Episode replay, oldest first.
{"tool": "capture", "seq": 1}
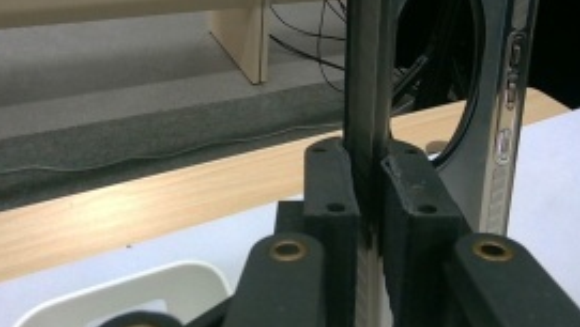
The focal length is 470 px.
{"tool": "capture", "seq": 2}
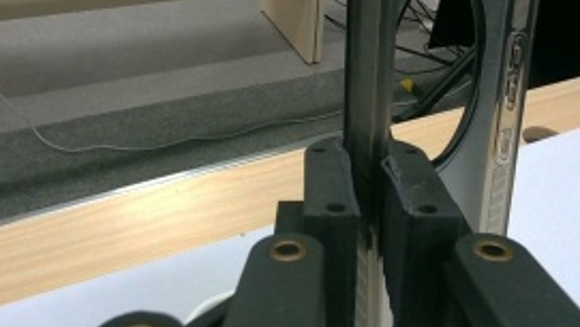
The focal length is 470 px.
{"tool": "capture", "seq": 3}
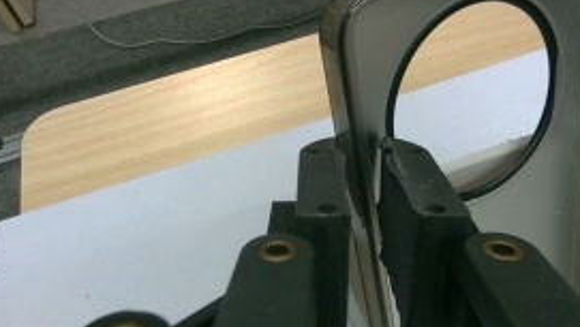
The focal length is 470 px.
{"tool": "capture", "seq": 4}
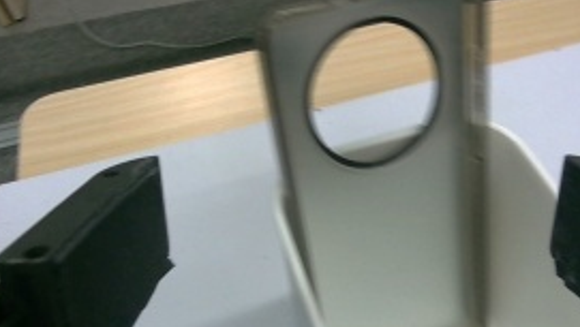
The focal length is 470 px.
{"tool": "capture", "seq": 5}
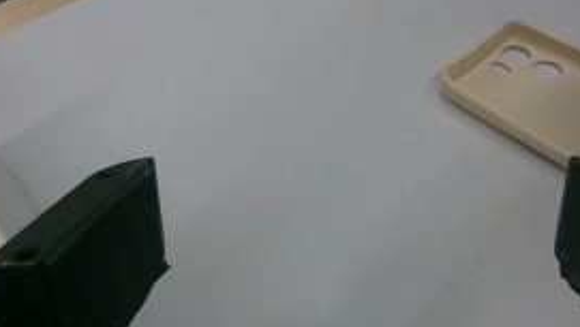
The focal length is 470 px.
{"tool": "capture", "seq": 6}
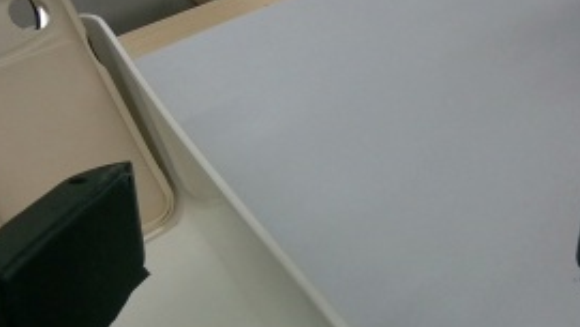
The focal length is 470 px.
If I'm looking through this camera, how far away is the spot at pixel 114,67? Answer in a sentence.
From the lens, the spot at pixel 114,67 is about 260 mm away.
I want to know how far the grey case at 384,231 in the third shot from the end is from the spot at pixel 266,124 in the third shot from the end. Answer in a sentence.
A string stretched from the grey case at 384,231 in the third shot from the end to the spot at pixel 266,124 in the third shot from the end would measure 161 mm.
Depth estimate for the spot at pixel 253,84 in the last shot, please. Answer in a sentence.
The range from the camera to the spot at pixel 253,84 in the last shot is 363 mm.
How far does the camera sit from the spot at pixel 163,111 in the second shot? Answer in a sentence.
In camera coordinates, the spot at pixel 163,111 in the second shot has a depth of 1626 mm.
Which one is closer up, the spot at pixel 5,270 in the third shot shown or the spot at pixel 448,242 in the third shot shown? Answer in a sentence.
Measured from the camera, the closer of the spot at pixel 5,270 in the third shot shown and the spot at pixel 448,242 in the third shot shown is the spot at pixel 448,242 in the third shot shown.
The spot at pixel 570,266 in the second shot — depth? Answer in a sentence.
The z-distance from the camera to the spot at pixel 570,266 in the second shot is 348 mm.
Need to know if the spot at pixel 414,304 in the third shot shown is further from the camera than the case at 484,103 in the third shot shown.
No
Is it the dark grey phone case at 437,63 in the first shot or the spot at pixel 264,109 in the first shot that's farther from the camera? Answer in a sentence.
Of the pair the dark grey phone case at 437,63 in the first shot and the spot at pixel 264,109 in the first shot, the one farther out is the spot at pixel 264,109 in the first shot.
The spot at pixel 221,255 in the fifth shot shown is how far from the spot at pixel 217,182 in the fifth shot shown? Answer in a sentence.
The straight-line distance between the spot at pixel 217,182 in the fifth shot shown and the spot at pixel 221,255 in the fifth shot shown is 43 mm.
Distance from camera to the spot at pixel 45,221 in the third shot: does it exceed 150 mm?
Yes
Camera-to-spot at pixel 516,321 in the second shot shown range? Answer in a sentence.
The depth of the spot at pixel 516,321 in the second shot shown is 56 mm.
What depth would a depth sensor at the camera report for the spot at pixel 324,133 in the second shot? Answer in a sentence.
The distance between the camera and the spot at pixel 324,133 in the second shot comes out to 1547 mm.
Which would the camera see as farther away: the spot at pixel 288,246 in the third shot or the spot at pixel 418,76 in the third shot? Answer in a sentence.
Between the spot at pixel 288,246 in the third shot and the spot at pixel 418,76 in the third shot, the one lying at greater depth is the spot at pixel 418,76 in the third shot.
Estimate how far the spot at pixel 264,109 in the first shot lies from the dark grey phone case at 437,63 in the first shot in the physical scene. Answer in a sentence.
The Euclidean distance from the dark grey phone case at 437,63 in the first shot to the spot at pixel 264,109 in the first shot measures 654 mm.
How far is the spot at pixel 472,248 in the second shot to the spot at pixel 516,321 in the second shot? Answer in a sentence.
The spot at pixel 472,248 in the second shot and the spot at pixel 516,321 in the second shot are 17 mm apart.
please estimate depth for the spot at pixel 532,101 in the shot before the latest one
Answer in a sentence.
The distance between the camera and the spot at pixel 532,101 in the shot before the latest one comes out to 256 mm.
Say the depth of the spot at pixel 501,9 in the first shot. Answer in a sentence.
By my estimate, the spot at pixel 501,9 in the first shot is 131 mm from the camera.
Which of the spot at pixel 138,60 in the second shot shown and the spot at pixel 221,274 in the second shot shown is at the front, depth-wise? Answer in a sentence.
Looking at the spot at pixel 138,60 in the second shot shown and the spot at pixel 221,274 in the second shot shown, the camera sits closer to the spot at pixel 221,274 in the second shot shown.
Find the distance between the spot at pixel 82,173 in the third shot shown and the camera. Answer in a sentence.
The spot at pixel 82,173 in the third shot shown lies at roughly 297 mm from the camera.
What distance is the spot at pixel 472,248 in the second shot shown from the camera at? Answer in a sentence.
From the lens, the spot at pixel 472,248 in the second shot shown is about 71 mm away.
